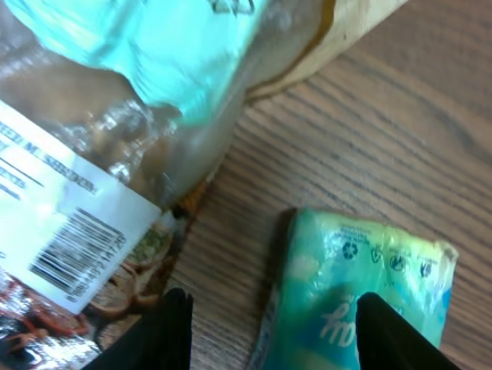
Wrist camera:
Rotate the picture so its left edge becomes the top. Is the white label located at (31, 204) now above or below the green packet located at (353, 256)? Format: JSON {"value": "above"}
If a scanner moves across this frame left to right, which of the barcode located at (72, 262) or the green packet located at (353, 256) gets scanned earlier? Format: JSON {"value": "the barcode"}
